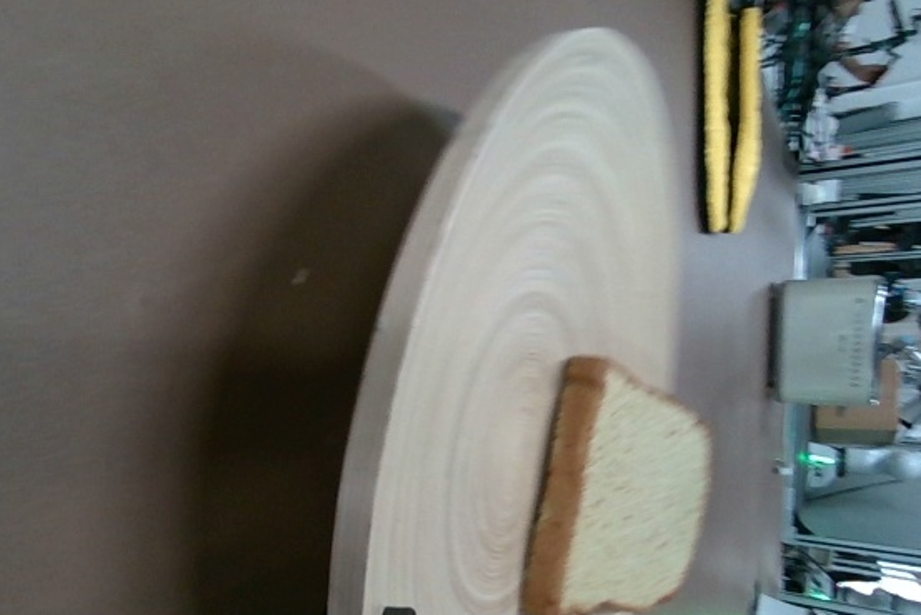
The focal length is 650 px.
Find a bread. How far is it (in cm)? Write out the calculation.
Location: (625, 489)
Opposite edges: (602, 608), (645, 385)
Size in the image = √((645 − 602)² + (608 − 385)²) = 227 px
True size ≈ 10.6 cm
Distance = focal length × true size ÷ size in the image = 650 × 10.6 ÷ 227 = 30.4 cm
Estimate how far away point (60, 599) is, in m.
0.127
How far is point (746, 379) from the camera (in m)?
0.997
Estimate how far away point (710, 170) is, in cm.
61.8
